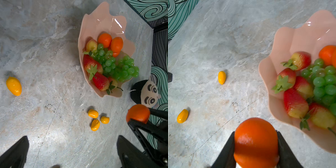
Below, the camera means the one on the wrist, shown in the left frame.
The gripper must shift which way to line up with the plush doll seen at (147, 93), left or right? right
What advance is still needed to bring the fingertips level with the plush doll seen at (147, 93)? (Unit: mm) about 278mm
